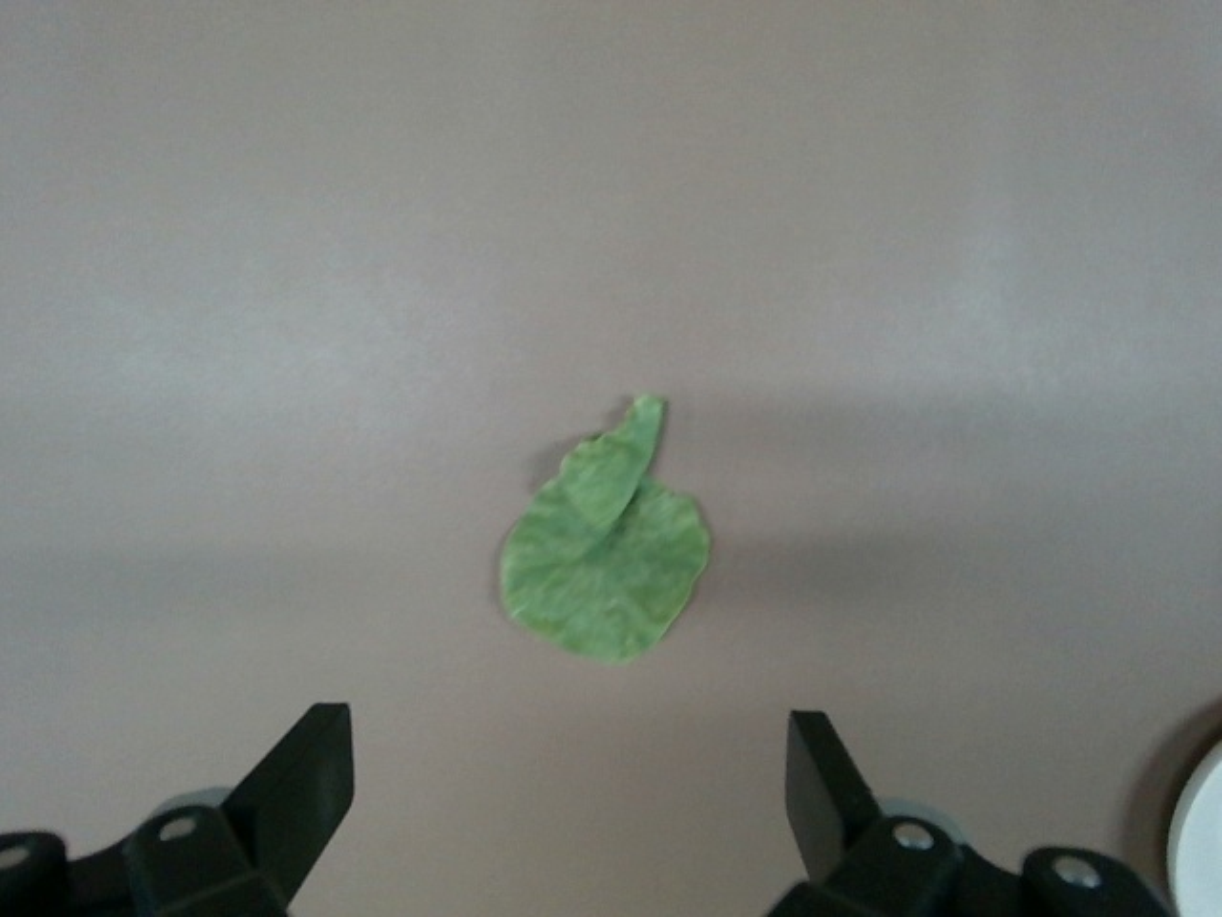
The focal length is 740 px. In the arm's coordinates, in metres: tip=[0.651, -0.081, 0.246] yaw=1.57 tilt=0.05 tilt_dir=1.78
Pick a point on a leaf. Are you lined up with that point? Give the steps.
Leaf: pixel (604, 554)
Where the gripper would land: (578, 547)
Error right in the picture ≈ 0.014 m
Error up in the picture ≈ -0.005 m
Picture right, in the arm's axes = (cos(yaw), sin(yaw)) = (cos(1.57), sin(1.57)) = (0.001, 1.000)
Picture up, in the arm's axes = (-sin(yaw), cos(yaw)) = (-1.000, 0.001)
Move = error right × picture right + error up × picture up = 0.014 × (0.001, 1.000) + (-0.005) × (-1.000, 0.001) = (0.005, 0.014) m
New position = tip + move = (0.651, -0.081) + (0.005, 0.014) = (0.656, -0.067) m
Distance to move = √(0.005² + 0.014²) = 0.015 m
Lined up (within 0.02 m)? 0.015 < 0.02, so yes
